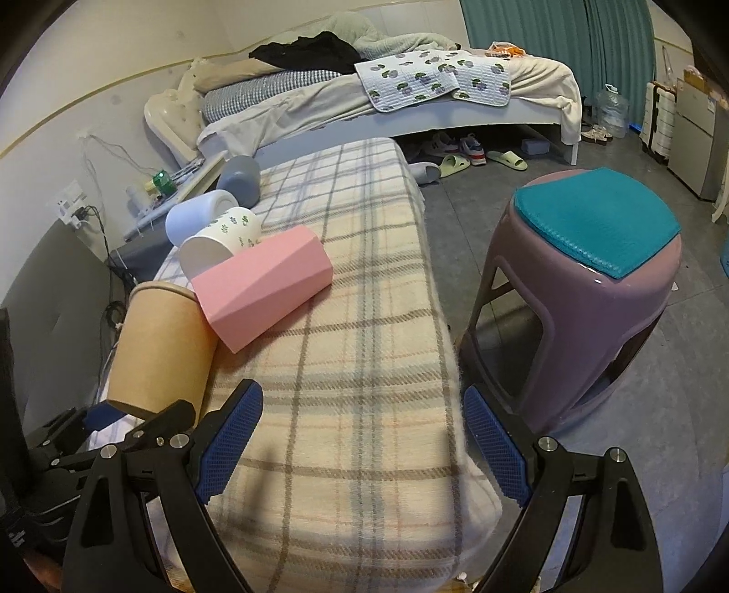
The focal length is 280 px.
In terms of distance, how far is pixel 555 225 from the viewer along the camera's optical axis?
25.9 cm

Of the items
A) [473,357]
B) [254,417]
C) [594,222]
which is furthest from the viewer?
[473,357]

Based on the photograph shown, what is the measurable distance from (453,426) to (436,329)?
0.06 meters

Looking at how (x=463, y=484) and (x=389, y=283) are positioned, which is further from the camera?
(x=389, y=283)

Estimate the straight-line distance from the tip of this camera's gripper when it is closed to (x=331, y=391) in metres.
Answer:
0.05

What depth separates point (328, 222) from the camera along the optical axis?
0.29 m

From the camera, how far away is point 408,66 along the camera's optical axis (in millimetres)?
874

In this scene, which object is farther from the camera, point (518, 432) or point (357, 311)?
point (357, 311)

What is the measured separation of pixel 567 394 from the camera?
329 millimetres

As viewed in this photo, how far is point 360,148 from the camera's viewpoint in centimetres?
41.8

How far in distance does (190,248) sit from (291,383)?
16.0 centimetres

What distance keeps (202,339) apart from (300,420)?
0.301 ft

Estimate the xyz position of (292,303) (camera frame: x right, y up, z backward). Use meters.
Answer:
(-0.052, 0.002, -0.199)

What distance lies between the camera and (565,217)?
263 millimetres

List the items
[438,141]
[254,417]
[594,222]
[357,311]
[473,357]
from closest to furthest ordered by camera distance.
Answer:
[254,417]
[357,311]
[594,222]
[473,357]
[438,141]

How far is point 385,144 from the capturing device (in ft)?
1.32

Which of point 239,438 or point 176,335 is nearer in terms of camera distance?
point 239,438

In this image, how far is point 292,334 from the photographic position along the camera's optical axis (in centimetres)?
20.4

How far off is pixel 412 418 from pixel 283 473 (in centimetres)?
8.2

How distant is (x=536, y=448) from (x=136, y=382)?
0.20m

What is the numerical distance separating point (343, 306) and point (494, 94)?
50.93 inches

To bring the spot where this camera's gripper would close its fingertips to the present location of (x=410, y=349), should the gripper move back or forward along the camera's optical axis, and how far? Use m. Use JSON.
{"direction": "forward", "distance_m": 0.041}

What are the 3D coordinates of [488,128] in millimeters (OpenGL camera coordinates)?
(736, 1062, -1308)

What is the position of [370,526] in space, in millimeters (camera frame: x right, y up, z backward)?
(3, -111, -110)

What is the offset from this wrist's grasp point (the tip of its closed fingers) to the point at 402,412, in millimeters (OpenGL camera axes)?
(20, -22, -18)

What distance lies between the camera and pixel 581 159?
3.678ft

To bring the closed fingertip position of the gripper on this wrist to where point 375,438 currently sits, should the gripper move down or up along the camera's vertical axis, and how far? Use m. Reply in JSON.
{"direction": "down", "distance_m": 0.035}
